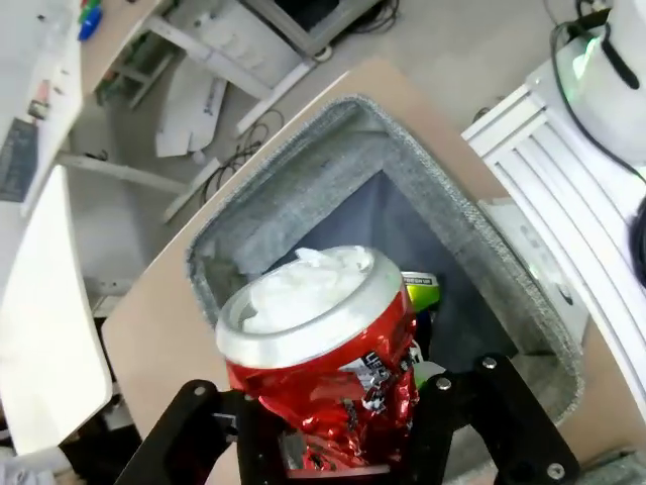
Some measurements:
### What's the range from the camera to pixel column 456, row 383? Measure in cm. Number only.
10.2

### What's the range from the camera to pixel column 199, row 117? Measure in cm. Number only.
162.6

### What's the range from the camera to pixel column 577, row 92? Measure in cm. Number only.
34.4

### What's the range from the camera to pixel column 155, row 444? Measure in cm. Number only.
8.5

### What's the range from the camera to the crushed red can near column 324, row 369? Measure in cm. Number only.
9.2

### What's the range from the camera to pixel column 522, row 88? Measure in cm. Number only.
40.0

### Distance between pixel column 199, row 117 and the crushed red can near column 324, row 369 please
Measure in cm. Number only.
177.4

